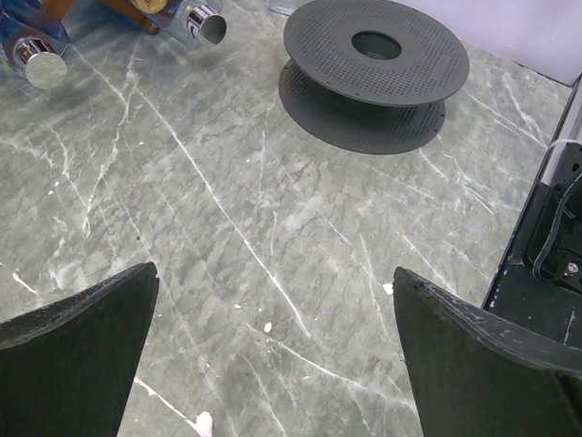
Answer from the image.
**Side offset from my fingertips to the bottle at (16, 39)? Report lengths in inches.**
9.0 inches left, roughly.

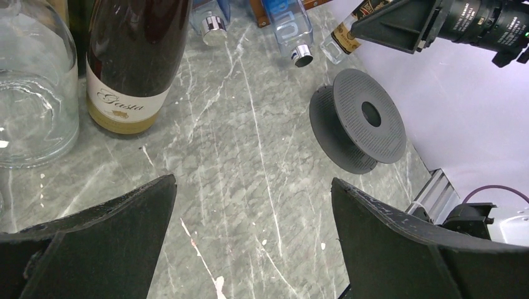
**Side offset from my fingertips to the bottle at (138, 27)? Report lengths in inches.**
3.2 inches left, roughly.

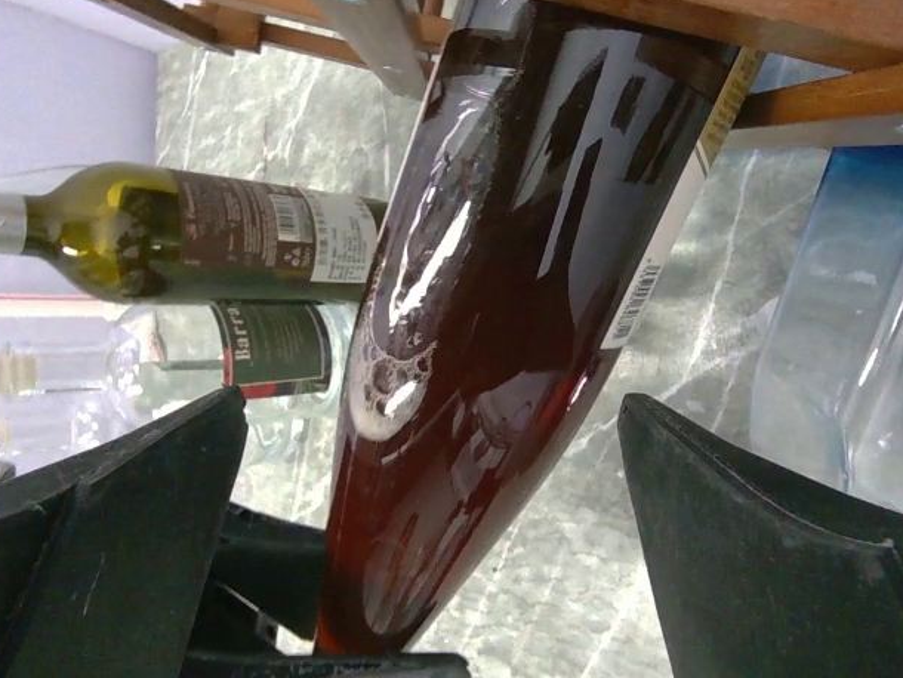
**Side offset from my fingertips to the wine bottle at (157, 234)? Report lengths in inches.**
5.6 inches left, roughly.

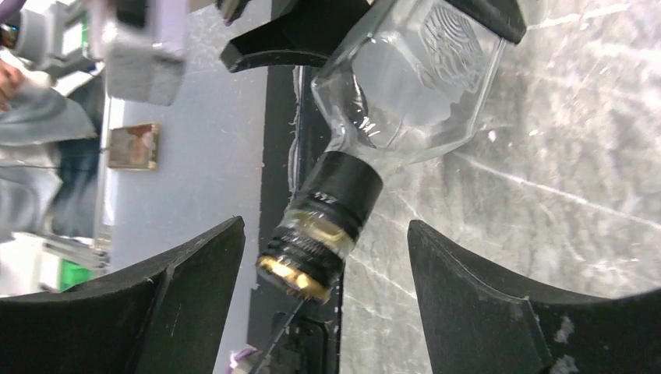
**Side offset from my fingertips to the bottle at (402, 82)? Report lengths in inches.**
1.2 inches right, roughly.

